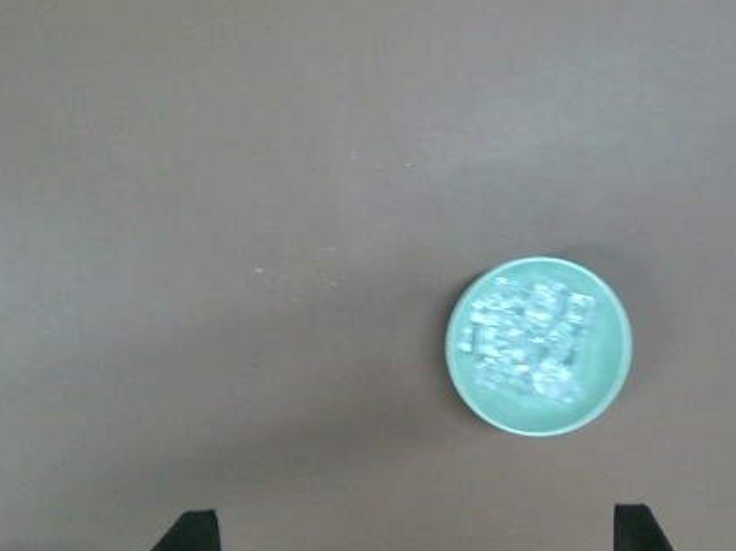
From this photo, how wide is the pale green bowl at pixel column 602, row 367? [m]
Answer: 0.137 m
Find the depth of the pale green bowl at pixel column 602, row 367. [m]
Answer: 0.517 m
